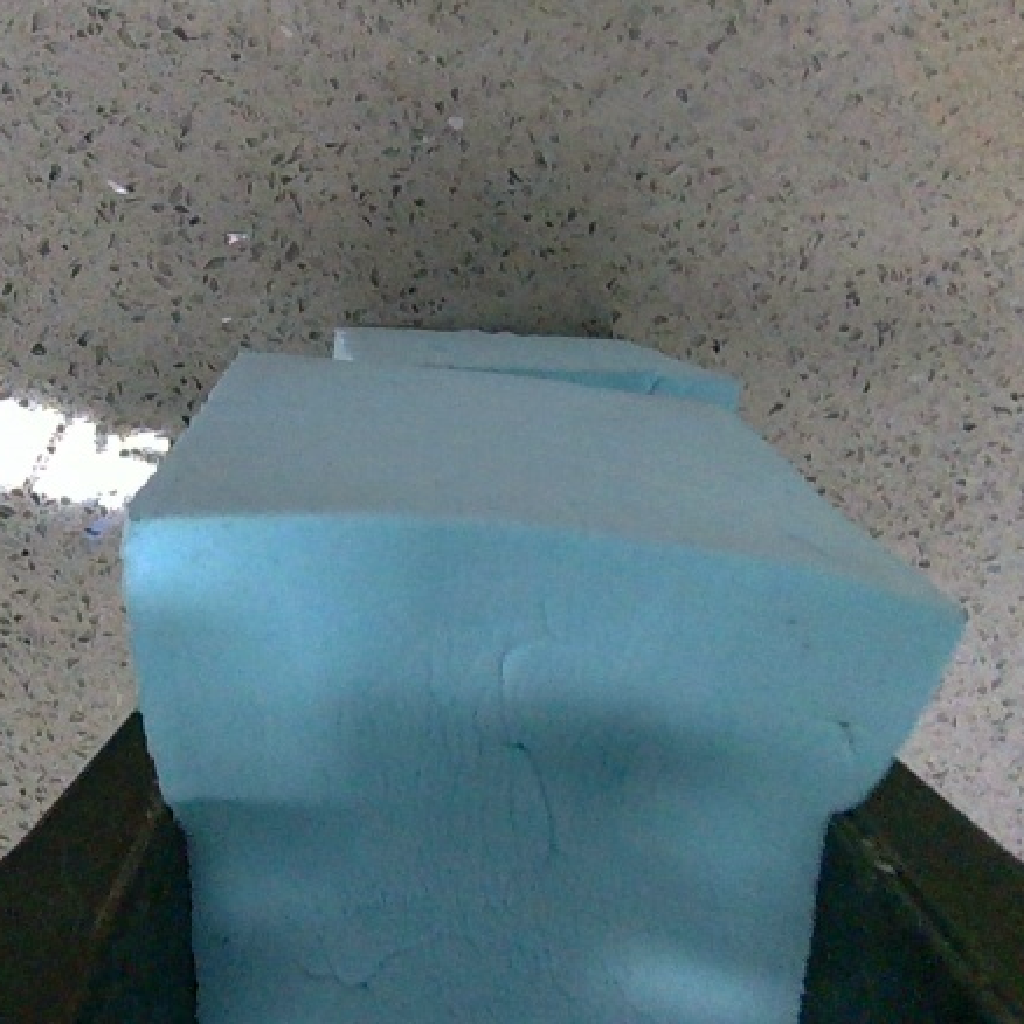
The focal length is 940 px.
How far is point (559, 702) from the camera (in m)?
0.068
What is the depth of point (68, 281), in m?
0.181
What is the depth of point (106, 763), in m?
0.074
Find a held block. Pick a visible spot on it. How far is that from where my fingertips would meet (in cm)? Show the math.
Where the fingertips would meet: pixel (471, 645), depth: about 10.2 cm
Held block: pixel (531, 676), depth: about 6.7 cm
Forward = object depth - fingertip depth = 6.7 - 10.2 = -3.5 cm
Right of the fingertips: about 0.1 cm
Down from the fingertips: about -0.4 cm
Straight-line distance = sqrt(forward^2 + right^2 + down^2) = sqrt((-3.5)^2 + 0.1^2 + (-0.4)^2) = 3.5 cm
